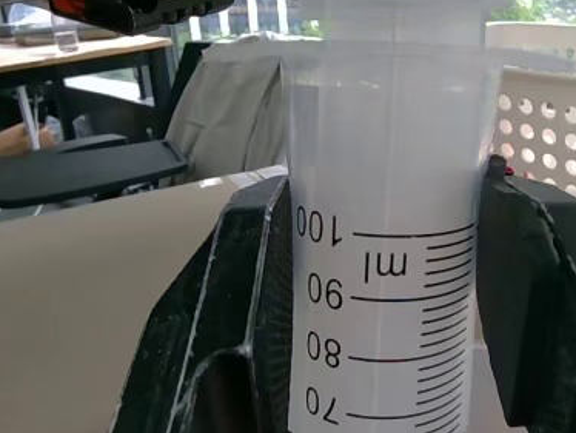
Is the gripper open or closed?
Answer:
Partly open, closed around an object
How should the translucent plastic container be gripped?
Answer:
Hold it gently but firmly by its sides so the thin plastic isn't crushed.
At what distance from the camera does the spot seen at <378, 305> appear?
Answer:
approx. 92 mm
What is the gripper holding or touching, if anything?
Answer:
A translucent plastic measuring container
